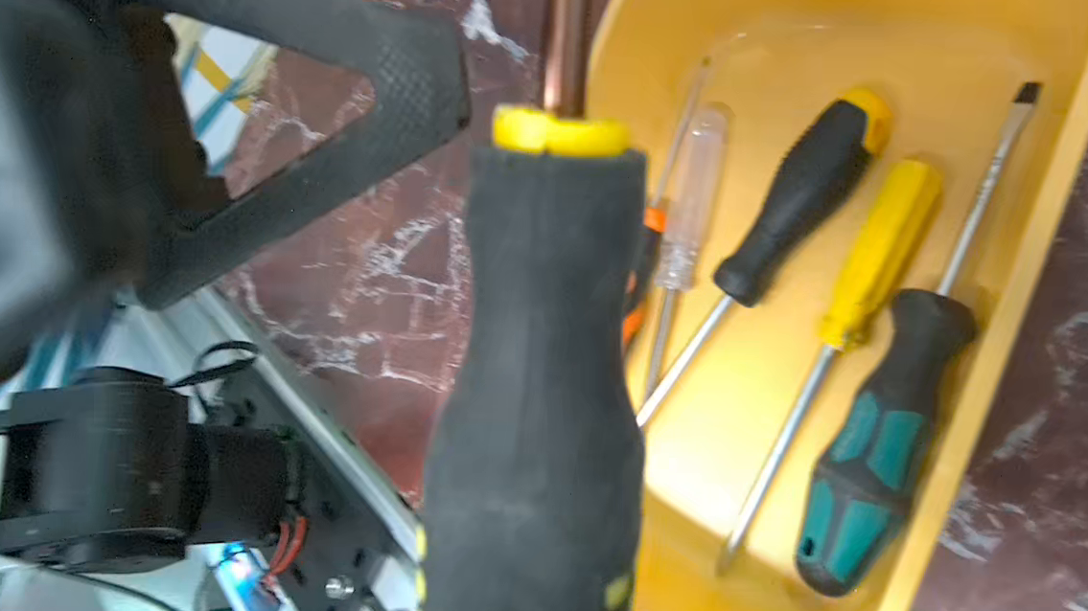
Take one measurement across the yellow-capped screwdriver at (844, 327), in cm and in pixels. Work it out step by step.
Real size ≈ 16.0 cm
Opposite edges: (723, 573), (926, 162)
Size in the image = √((926 - 723)² + (573 - 162)²) = 458 px
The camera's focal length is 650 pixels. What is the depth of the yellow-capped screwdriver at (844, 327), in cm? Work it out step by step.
Depth = focal length × real size / size in the image = 650 × 16.0 / 458 = 22.7 cm
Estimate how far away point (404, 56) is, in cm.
9.7
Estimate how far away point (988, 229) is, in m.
0.223
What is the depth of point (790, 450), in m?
0.250
